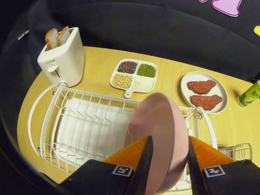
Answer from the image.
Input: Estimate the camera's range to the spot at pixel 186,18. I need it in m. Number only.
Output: 0.348
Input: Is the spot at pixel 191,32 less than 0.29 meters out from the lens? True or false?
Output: False
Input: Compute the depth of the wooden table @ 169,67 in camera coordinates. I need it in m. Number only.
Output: 0.469
